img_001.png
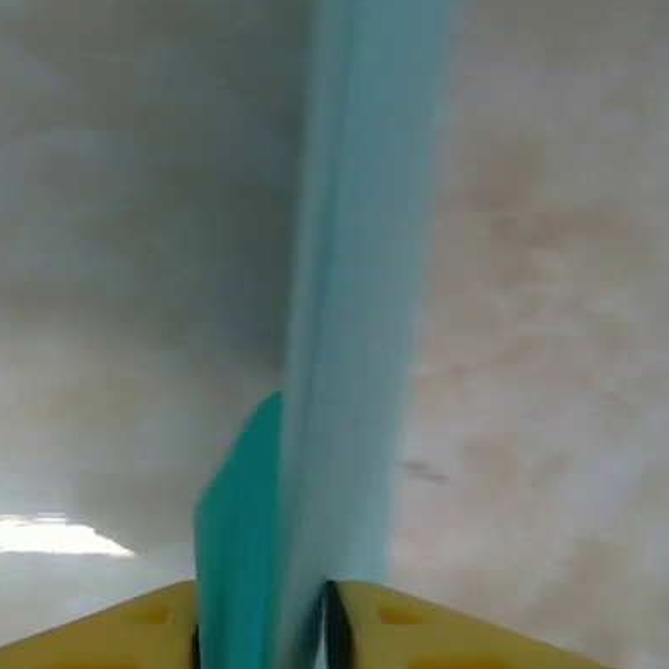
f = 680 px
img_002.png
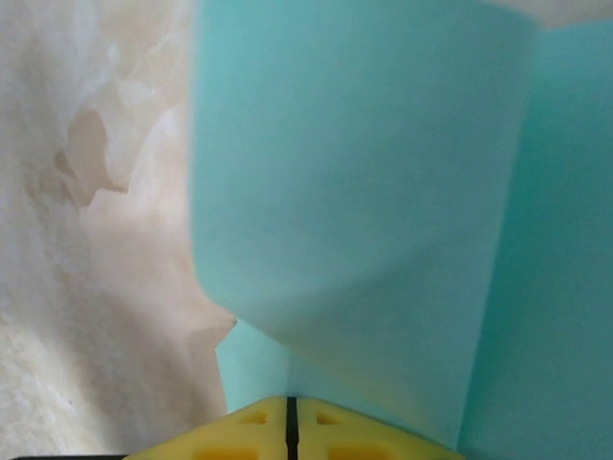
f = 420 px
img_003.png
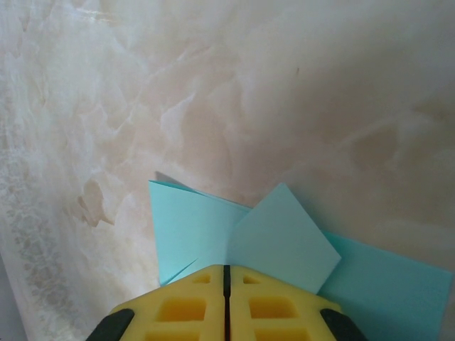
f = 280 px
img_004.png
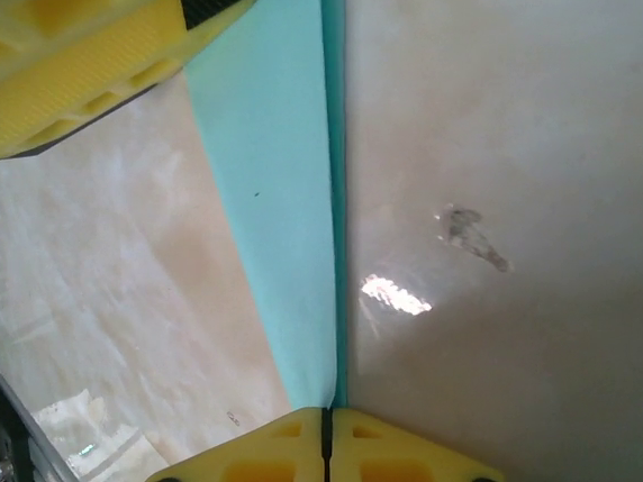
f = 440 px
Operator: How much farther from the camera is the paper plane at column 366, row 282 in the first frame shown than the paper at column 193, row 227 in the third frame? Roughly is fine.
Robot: 6 centimetres
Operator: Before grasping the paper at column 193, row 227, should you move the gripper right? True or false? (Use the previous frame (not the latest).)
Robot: false
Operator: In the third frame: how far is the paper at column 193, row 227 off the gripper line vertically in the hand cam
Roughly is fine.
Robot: up: 1 centimetre
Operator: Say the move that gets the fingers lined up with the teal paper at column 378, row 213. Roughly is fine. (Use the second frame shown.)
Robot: right: 1 centimetre, up: 5 centimetres
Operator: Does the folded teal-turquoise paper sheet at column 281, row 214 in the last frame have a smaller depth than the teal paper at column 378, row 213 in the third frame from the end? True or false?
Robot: false
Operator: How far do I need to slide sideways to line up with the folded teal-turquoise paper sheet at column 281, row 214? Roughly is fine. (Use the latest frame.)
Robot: left: 1 centimetre
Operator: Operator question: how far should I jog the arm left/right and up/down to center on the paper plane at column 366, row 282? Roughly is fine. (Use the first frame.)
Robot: right: 2 centimetres, up: 2 centimetres
